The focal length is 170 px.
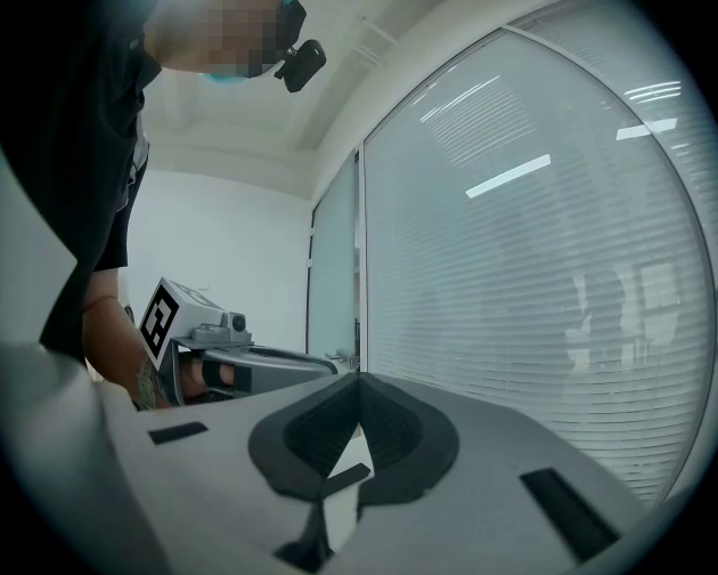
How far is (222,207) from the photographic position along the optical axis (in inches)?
50.39

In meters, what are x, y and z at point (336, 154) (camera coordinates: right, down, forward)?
(-0.190, -1.154, 1.276)

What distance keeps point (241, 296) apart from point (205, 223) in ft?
2.502

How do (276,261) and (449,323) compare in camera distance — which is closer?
(449,323)

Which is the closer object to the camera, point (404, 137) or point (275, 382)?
point (275, 382)

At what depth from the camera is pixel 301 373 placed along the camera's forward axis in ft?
0.404

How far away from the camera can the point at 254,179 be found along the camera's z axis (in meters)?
1.468

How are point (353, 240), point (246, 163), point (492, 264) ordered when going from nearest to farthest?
point (492, 264) < point (353, 240) < point (246, 163)

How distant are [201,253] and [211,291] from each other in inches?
13.64

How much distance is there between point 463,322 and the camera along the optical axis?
420mm

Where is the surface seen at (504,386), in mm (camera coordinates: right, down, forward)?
(345, 234, 306)

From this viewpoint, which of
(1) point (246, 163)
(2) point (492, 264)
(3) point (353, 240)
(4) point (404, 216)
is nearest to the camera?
(2) point (492, 264)

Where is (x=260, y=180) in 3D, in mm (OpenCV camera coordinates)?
(-1032, -1120, 1495)

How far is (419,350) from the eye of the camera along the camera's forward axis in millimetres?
526

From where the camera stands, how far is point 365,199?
85.9cm

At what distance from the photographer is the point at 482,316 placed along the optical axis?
37.9 centimetres

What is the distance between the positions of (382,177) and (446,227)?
0.481m

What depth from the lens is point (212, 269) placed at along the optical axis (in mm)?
1193

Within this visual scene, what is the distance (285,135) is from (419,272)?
2488 millimetres

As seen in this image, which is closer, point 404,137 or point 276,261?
point 404,137

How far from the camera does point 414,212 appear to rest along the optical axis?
589 millimetres

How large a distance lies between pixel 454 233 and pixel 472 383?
0.421m

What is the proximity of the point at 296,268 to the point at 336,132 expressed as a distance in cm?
143.0
